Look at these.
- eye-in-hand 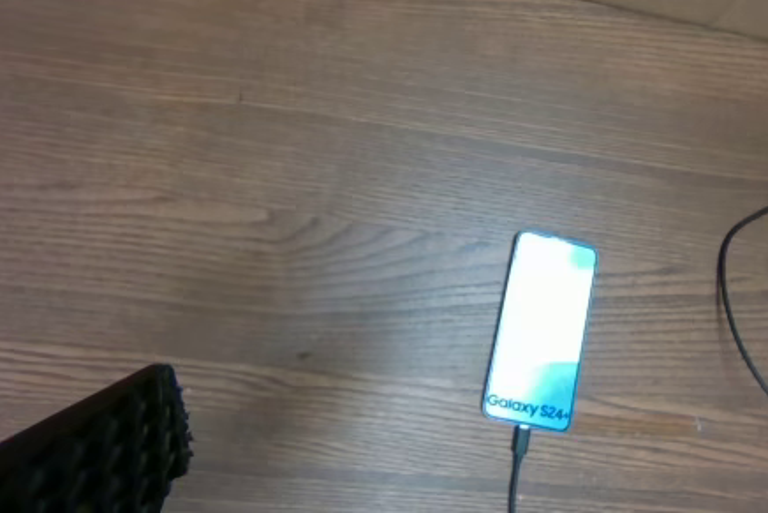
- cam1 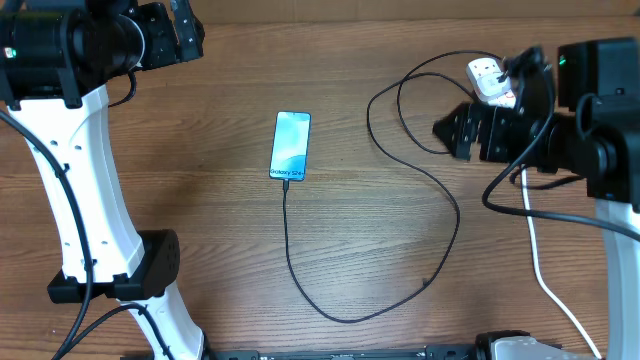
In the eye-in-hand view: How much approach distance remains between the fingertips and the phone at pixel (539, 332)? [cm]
Roughly 31 cm.
